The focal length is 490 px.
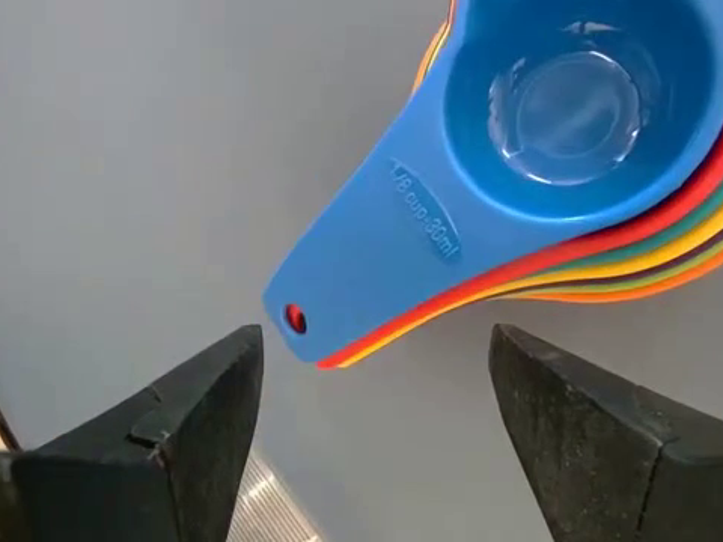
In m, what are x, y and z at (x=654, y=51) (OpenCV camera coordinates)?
(0.062, -0.047, 0.105)

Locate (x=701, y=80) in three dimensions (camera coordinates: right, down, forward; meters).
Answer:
(0.067, -0.038, 0.099)

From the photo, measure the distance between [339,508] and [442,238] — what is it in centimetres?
16.8

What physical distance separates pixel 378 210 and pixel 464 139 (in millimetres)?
28

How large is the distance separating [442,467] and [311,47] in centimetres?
18.6

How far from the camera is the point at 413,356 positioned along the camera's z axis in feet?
0.67

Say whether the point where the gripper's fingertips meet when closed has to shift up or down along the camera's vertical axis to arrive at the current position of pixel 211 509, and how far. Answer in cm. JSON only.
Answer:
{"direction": "down", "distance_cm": 1.9}

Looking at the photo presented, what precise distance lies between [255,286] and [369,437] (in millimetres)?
88

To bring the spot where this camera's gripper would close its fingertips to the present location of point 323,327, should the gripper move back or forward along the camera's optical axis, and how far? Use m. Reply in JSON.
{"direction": "forward", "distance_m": 0.038}

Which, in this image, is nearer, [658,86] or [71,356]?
[658,86]

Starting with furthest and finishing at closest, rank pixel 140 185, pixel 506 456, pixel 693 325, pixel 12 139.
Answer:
1. pixel 12 139
2. pixel 140 185
3. pixel 506 456
4. pixel 693 325

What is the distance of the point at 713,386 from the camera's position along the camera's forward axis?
16.4 centimetres

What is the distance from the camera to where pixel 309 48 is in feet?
0.67

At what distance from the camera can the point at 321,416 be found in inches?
9.01

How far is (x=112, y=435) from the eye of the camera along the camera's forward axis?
60 mm

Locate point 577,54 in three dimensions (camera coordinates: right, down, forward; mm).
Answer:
(50, -50, 114)

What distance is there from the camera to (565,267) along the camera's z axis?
0.12 m

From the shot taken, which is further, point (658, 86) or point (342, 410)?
point (342, 410)

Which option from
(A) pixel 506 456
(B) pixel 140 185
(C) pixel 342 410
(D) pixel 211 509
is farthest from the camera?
(B) pixel 140 185

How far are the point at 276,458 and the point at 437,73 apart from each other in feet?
0.66

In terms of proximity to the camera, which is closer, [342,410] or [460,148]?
[460,148]

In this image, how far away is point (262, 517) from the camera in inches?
9.85

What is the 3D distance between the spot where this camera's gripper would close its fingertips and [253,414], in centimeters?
3.2

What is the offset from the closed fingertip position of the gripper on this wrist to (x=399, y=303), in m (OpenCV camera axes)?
(0.004, -0.010, 0.023)

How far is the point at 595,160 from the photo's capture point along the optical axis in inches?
4.64

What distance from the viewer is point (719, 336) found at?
0.16m

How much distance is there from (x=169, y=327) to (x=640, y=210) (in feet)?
0.76
